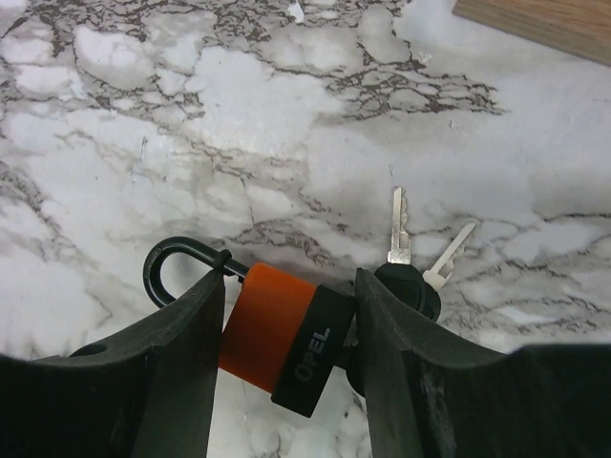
Prompt: What is the depth value of the black shackle at column 173, row 266? Measure in cm.
Response: 17.0

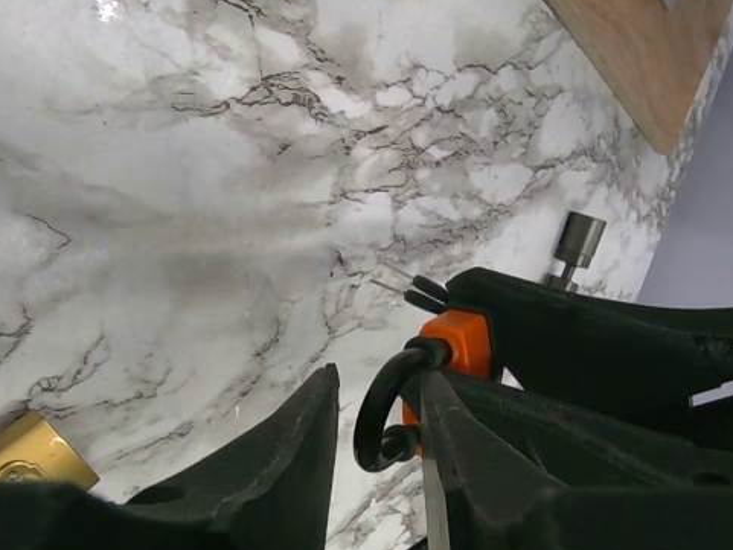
Prompt: What is the depth value of the small metal cylinder at column 576, row 241? Measure in cm.
Response: 45.6

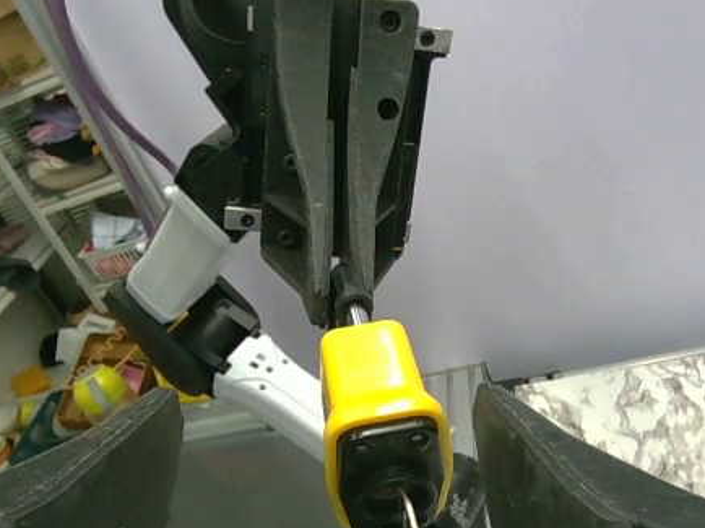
Prompt: What is the depth value of the spot at pixel column 143, row 439? Measure in cm.
Response: 11.7

